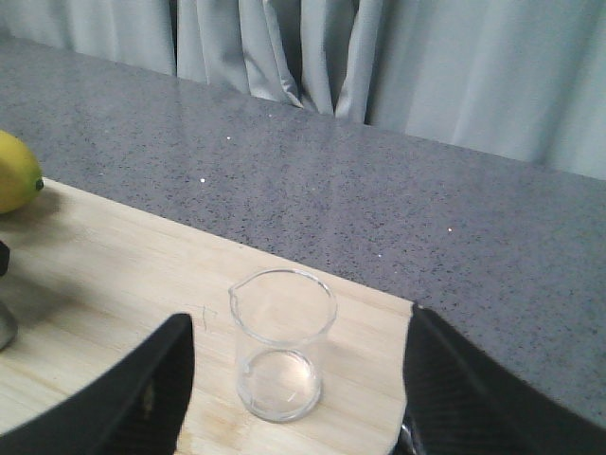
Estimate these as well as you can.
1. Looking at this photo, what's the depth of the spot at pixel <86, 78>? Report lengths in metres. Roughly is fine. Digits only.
0.64
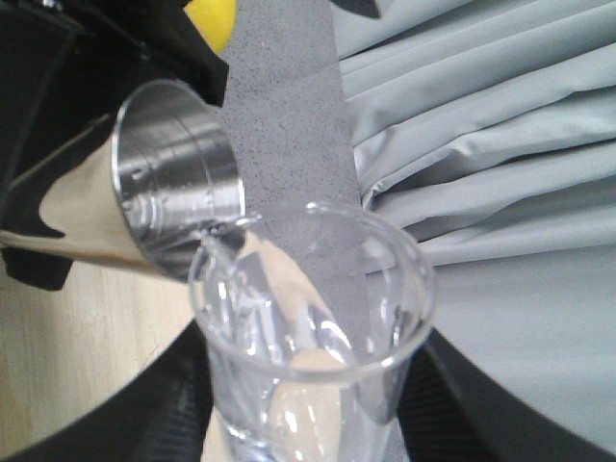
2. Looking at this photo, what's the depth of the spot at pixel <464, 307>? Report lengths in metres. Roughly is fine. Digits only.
0.58
